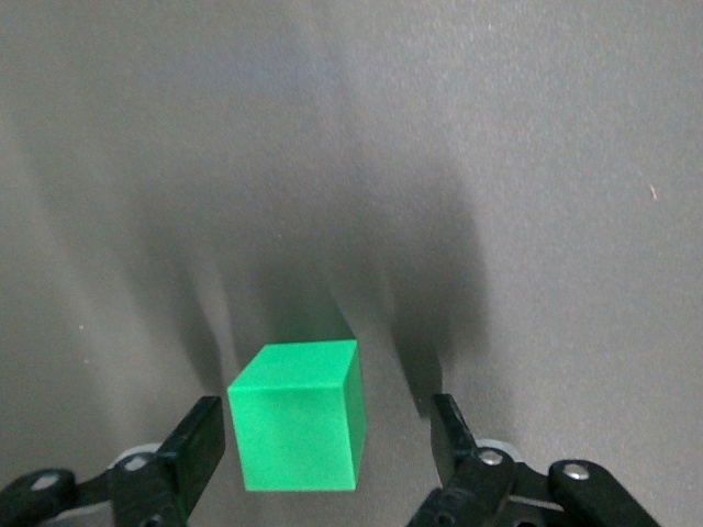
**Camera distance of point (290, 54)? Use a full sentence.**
The distance from the camera to point (290, 54) is 138 millimeters.

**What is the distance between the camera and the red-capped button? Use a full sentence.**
I can't see the red-capped button here.

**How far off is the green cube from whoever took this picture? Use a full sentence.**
As far as I can tell, the green cube is 122 millimeters from the camera.

